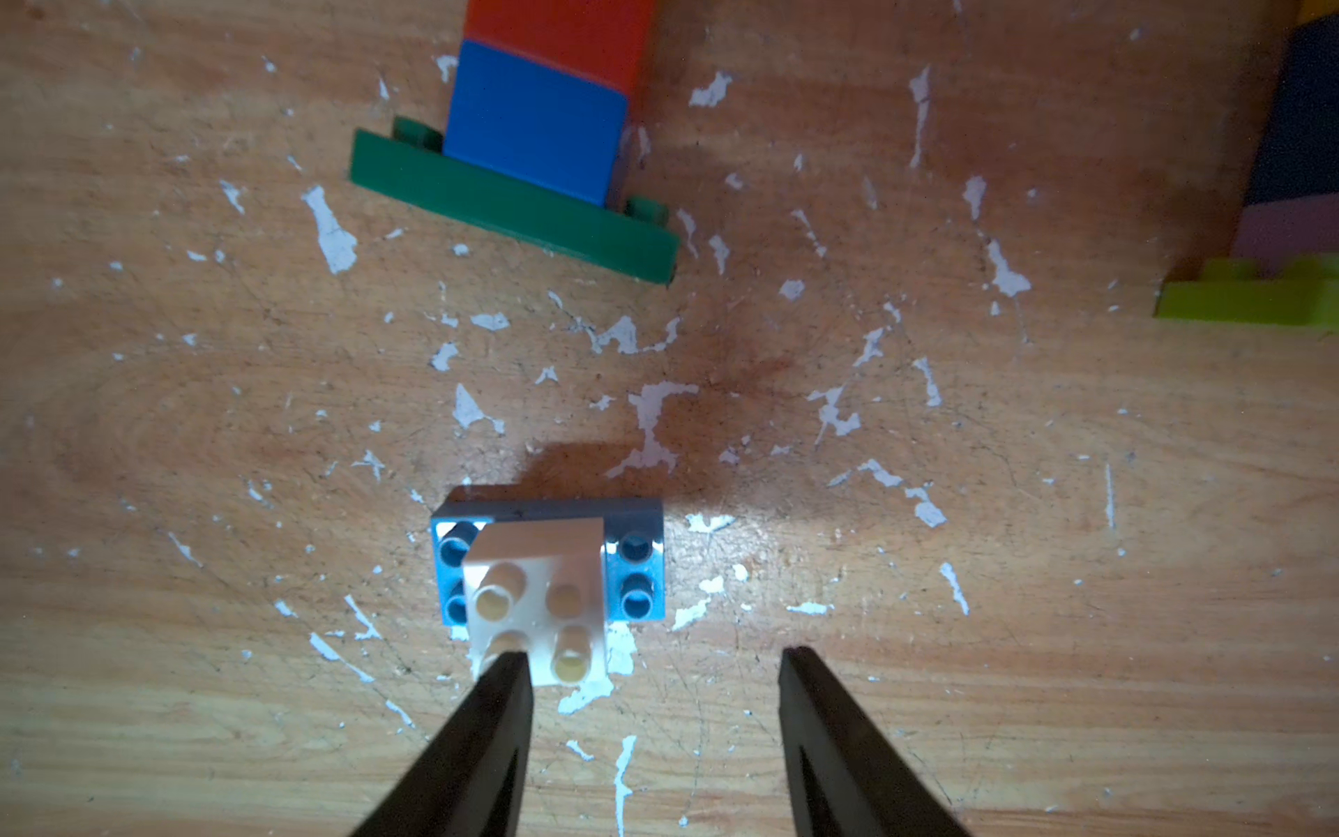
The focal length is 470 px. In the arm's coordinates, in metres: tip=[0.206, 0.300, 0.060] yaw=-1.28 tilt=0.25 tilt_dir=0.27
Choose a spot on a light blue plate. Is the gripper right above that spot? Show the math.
Light blue plate: pixel (639, 573)
Going straight down, the gripper lands at: (657, 578)
Offset right in the image ~ -0.005 m
Offset up in the image ~ 0.001 m
Image right, in the arm's axes = (cos(yaw), sin(yaw)) = (cos(-1.28), sin(-1.28)) = (0.287, -0.958)
Image up, in the arm's axes = (-sin(yaw), cos(yaw)) = (0.958, 0.287)
Move = offset right * image right + offset up * image up = -0.005 * (0.287, -0.958) + 0.001 * (0.958, 0.287) = (0.000, 0.005) m
Goal = tip + move = (0.206, 0.300) + (0.000, 0.005) = (0.206, 0.305) m
Distance to move = sqrt(0.000**2 + 0.005**2) = 0.005 m
Lined up (within 0.02 m)? 0.005 < 0.02, so yes
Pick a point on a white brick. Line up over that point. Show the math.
White brick: pixel (537, 593)
Going straight down, the gripper lands at: (657, 578)
Offset right in the image ~ -0.028 m
Offset up in the image ~ 0.008 m (measured in the arm's xy plane; from this camera angle, the point appears below the landing spot)
Image right, in the arm's axes = (cos(yaw), sin(yaw)) = (cos(-1.28), sin(-1.28)) = (0.287, -0.958)
Image up, in the arm's axes = (-sin(yaw), cos(yaw)) = (0.958, 0.287)
Move = offset right * image right + offset up * image up = -0.028 * (0.287, -0.958) + 0.008 * (0.958, 0.287) = (0.000, 0.029) m
Goal = tip + move = (0.206, 0.300) + (0.000, 0.029) = (0.206, 0.329) m
Distance to move = sqrt(0.000**2 + 0.029**2) = 0.029 m
Lined up before the move (within 0.02 m)? 0.029 >= 0.02, so no
